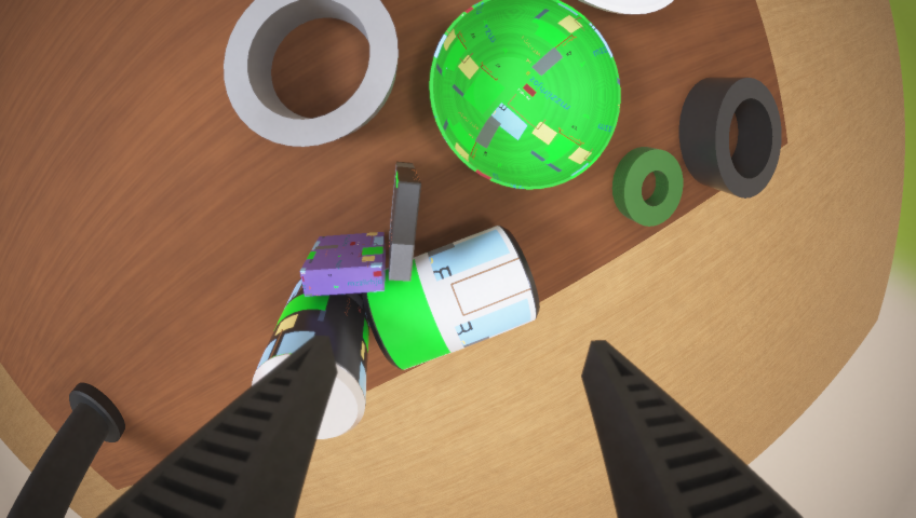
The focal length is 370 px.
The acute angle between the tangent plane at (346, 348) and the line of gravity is 0 degrees.
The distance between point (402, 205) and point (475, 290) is 0.08 metres.
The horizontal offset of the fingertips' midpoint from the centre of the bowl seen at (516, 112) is 0.11 metres.
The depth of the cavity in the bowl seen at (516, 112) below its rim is 0.05 metres.
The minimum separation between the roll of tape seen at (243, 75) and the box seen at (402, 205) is 0.04 metres.
